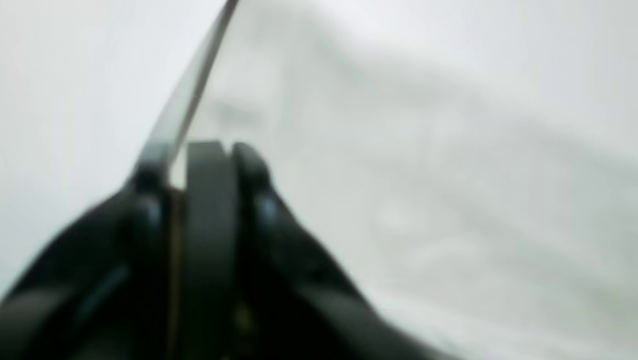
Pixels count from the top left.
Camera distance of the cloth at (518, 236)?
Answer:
7.6in
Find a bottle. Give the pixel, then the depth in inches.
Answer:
I can't answer that: there isn't a bottle in the photo.
